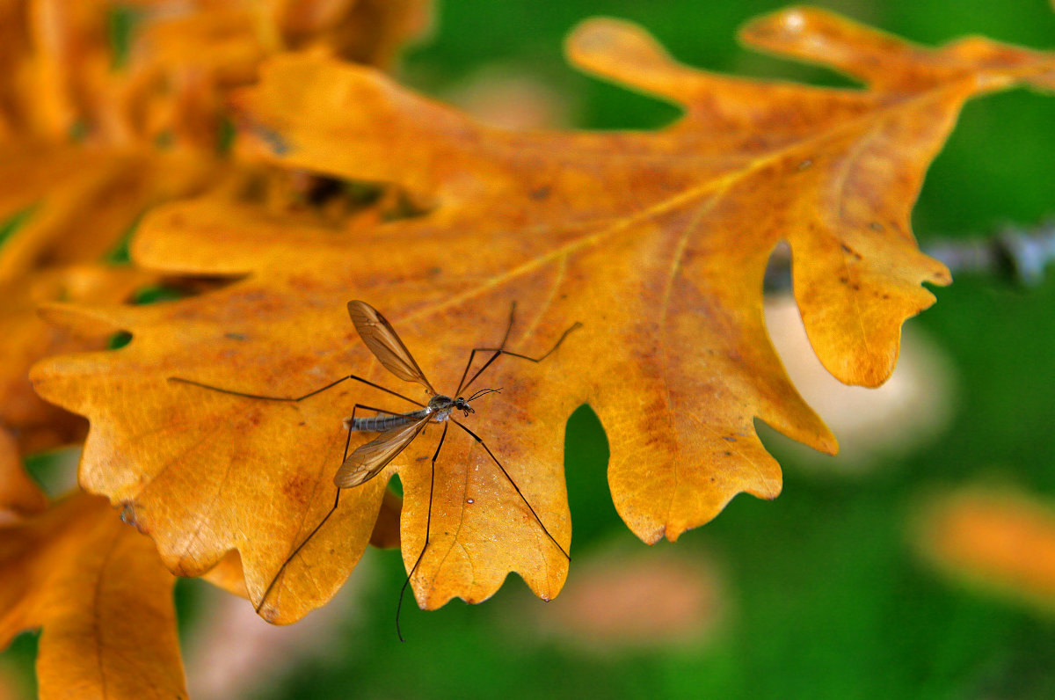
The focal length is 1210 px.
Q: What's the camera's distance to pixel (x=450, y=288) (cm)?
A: 14.7
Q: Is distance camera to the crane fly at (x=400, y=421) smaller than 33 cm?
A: Yes.
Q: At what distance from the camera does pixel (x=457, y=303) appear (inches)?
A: 5.8
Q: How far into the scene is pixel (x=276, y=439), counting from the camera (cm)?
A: 13.2
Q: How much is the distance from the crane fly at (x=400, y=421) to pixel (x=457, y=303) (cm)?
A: 1.8
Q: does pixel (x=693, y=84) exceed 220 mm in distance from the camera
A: No.
